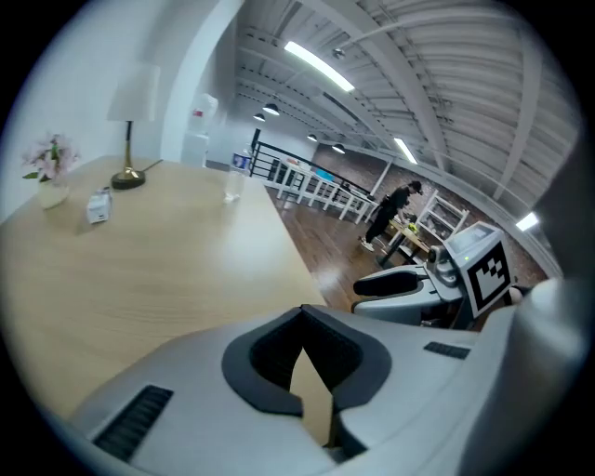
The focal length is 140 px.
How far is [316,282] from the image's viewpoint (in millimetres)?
1392

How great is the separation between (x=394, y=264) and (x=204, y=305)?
3299 millimetres

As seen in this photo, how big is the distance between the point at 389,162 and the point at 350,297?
5.11 meters

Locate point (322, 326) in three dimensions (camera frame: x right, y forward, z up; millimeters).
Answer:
(14, 74, -55)

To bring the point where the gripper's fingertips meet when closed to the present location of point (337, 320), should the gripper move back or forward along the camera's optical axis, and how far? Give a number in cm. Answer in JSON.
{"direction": "back", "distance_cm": 3.6}

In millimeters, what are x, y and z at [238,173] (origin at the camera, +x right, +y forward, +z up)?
(-208, 438, 211)

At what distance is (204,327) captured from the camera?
0.487ft

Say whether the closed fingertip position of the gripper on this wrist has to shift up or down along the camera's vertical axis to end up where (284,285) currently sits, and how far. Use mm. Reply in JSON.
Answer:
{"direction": "down", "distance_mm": 50}

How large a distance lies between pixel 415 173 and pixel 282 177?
4235 mm

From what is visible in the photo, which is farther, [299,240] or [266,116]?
[266,116]

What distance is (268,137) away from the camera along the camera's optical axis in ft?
15.67

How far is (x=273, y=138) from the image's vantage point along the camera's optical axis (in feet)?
16.01

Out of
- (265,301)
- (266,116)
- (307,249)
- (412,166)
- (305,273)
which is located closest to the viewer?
(265,301)

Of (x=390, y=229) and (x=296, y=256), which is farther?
(x=390, y=229)

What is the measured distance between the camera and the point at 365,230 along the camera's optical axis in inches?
145.64

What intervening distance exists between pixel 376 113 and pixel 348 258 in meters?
3.79

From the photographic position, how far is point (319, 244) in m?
2.03

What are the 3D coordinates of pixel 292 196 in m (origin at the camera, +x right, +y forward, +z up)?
(-0.168, 3.432, 0.957)

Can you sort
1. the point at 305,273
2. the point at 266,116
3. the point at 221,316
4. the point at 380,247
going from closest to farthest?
1. the point at 221,316
2. the point at 305,273
3. the point at 380,247
4. the point at 266,116

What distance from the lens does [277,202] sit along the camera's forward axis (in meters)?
2.74

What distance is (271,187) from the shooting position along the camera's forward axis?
3383 mm

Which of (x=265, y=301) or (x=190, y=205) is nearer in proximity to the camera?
(x=265, y=301)

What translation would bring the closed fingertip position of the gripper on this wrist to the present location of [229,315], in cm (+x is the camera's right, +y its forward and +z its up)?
(-11.2, 7.0, -6.7)

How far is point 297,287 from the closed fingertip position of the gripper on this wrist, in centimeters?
18.0

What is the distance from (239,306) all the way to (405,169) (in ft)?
18.61

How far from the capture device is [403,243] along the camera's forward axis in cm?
362.2

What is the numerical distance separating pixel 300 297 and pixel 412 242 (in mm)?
4562
